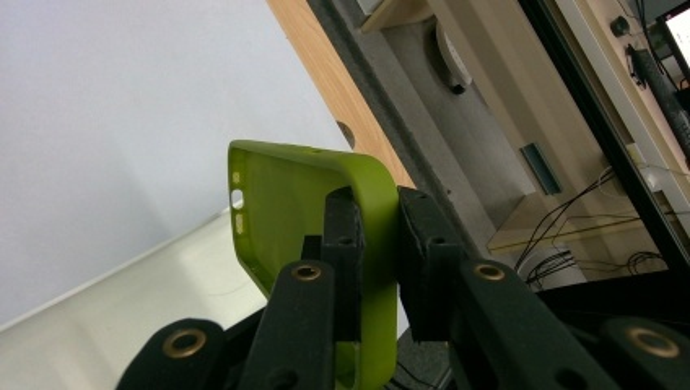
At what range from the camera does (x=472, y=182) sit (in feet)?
5.675

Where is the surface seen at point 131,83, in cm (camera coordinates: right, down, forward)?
(-20.5, -10.6, 33.7)

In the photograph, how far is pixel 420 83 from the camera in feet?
5.734

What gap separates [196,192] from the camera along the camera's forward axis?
0.339 metres

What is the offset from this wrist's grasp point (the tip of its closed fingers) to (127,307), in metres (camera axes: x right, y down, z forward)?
(-0.180, 0.083, 0.165)

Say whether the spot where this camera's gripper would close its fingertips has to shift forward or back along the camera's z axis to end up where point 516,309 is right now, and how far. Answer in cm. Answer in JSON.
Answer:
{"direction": "back", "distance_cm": 5.3}

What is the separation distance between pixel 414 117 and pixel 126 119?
143.7cm

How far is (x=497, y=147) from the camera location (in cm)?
197.8

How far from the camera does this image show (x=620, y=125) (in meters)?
1.103

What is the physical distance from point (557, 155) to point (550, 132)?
0.088m

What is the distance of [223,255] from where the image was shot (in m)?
0.333

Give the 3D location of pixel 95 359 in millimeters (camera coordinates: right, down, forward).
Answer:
(-182, 121, 256)

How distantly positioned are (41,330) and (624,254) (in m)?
1.589

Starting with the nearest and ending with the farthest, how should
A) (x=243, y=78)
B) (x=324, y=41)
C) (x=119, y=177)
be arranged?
(x=119, y=177) < (x=243, y=78) < (x=324, y=41)

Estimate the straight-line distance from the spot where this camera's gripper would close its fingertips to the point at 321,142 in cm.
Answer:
34.6

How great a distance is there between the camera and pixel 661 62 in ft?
4.298

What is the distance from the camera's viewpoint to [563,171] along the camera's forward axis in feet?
4.249

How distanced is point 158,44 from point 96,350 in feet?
0.956

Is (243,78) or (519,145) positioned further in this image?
(519,145)

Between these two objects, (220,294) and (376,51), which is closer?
(220,294)

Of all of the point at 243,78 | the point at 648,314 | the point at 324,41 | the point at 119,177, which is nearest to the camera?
the point at 119,177

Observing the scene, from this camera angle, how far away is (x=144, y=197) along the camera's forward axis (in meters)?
0.312

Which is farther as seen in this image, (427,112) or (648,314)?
(427,112)

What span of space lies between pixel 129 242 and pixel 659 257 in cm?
154.1

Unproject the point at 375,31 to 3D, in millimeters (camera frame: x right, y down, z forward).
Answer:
(145, -773, 1672)

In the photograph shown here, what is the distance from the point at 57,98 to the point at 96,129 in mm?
37

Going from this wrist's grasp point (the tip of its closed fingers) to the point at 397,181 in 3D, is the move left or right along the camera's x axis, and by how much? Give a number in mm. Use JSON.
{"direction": "right", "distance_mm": 72}
